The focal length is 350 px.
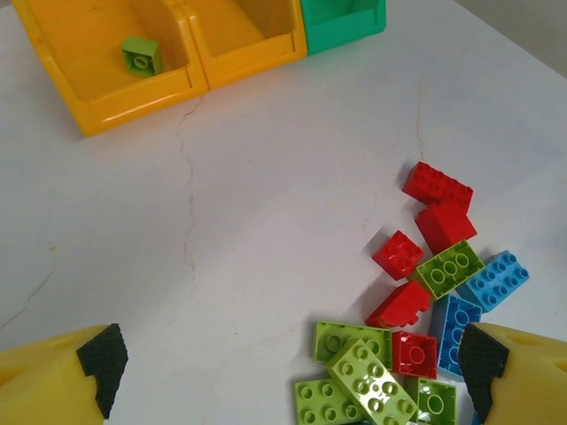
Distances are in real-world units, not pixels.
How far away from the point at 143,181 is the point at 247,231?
10.6 cm

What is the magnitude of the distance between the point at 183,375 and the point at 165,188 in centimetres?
16.1

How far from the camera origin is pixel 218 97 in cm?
37.3

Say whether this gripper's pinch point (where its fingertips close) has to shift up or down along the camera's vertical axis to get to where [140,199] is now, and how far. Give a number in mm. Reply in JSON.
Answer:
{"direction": "up", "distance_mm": 46}

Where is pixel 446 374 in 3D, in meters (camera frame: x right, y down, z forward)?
(0.134, 0.133, 0.283)

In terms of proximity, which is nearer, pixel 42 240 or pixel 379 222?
pixel 42 240

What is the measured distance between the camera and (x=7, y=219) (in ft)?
0.932

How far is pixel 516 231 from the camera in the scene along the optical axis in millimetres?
369

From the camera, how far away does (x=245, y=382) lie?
0.265 meters

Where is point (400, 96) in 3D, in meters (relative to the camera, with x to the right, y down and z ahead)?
(0.142, -0.141, 0.423)

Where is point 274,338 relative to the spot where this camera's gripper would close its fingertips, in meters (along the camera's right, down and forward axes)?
(-0.009, 0.068, 0.188)

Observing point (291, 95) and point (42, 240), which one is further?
point (291, 95)

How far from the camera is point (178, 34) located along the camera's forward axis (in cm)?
31.0

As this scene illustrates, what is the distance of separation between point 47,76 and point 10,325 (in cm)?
24.2

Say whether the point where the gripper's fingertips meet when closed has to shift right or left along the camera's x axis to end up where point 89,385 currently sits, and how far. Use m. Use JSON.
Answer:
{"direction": "left", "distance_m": 0.047}

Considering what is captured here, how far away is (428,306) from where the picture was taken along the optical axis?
0.286 meters

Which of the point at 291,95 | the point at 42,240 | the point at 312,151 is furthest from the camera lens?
the point at 291,95

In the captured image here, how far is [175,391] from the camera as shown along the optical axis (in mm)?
254

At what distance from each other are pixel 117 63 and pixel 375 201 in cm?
30.6

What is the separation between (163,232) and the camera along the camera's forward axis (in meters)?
0.302

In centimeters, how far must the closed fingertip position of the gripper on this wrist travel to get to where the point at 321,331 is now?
20.0

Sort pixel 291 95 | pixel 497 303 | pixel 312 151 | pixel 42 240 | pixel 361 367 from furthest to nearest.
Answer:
pixel 291 95, pixel 312 151, pixel 497 303, pixel 42 240, pixel 361 367

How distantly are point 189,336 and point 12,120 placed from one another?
260 millimetres

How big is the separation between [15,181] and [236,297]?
216mm

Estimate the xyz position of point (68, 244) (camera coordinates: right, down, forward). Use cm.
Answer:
(-17.7, 2.7, 28.4)

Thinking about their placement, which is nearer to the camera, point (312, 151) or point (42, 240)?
point (42, 240)

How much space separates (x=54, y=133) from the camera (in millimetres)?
323
